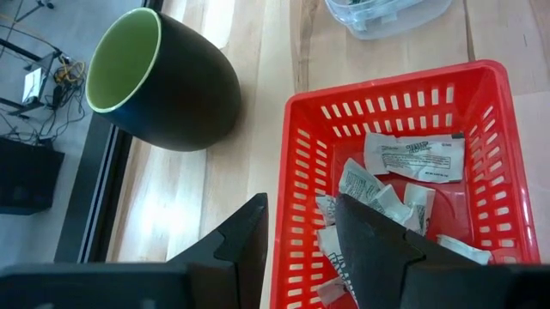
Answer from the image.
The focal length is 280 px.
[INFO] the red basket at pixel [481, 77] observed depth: 13 cm
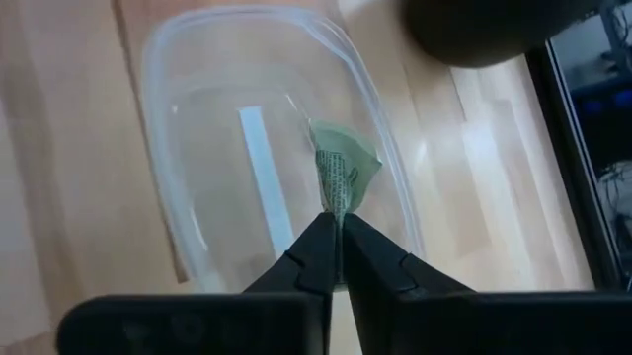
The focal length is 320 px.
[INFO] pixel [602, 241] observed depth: 30 cm
